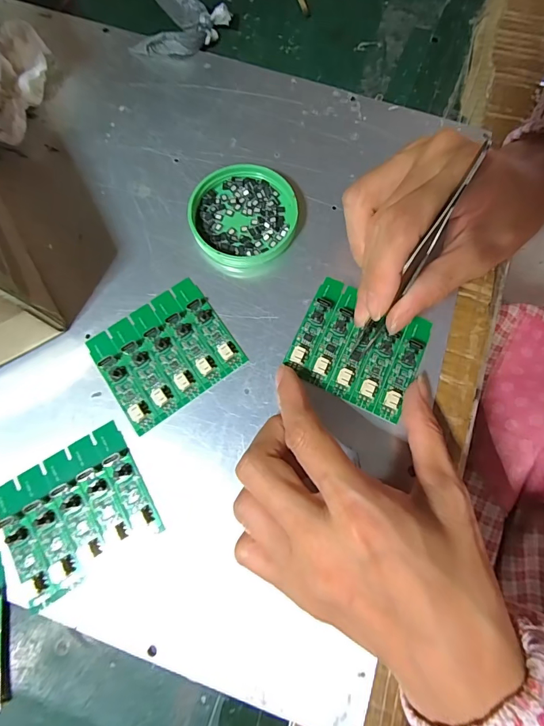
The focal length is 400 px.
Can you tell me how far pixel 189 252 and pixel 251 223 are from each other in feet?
0.139

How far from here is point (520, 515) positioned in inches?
12.28

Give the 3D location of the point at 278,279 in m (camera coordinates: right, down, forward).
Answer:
(0.004, -0.052, 0.236)

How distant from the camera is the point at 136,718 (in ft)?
0.665

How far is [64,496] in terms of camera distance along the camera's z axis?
0.216 meters

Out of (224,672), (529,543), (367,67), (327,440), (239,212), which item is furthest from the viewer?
(529,543)

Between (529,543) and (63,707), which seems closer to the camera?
(63,707)

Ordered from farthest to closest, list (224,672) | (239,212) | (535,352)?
(535,352)
(239,212)
(224,672)

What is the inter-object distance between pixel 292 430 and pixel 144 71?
27.1cm

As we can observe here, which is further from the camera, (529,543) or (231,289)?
(529,543)

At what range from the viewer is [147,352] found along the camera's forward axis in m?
0.228

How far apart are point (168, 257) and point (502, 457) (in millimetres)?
287

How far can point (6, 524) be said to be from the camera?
21.2 cm

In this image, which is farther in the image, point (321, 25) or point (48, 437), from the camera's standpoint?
point (321, 25)

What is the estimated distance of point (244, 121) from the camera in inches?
10.05

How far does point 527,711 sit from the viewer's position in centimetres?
15.0

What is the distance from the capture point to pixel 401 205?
0.522 feet

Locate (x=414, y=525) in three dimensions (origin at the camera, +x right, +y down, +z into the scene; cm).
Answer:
(5.5, 6.0, 16.2)

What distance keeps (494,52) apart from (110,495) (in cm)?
39.0

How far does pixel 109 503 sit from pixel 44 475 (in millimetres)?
38

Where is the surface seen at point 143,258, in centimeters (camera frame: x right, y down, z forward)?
(-7.9, -6.6, 24.1)

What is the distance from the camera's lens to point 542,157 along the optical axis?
0.197 metres

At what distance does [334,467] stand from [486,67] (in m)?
0.307
